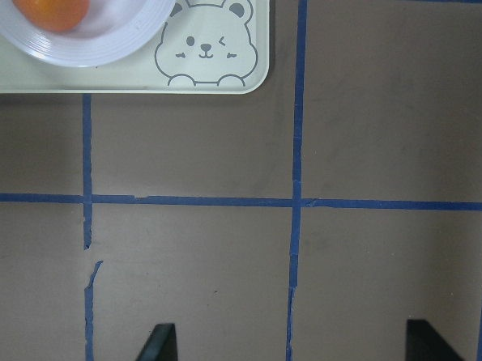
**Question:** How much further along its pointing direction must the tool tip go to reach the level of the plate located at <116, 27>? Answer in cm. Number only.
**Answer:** 28.2

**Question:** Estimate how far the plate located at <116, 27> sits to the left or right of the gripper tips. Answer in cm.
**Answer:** left: 17.4

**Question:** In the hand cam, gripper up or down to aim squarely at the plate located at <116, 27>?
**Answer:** up

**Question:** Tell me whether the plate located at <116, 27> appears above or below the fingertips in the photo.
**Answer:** above

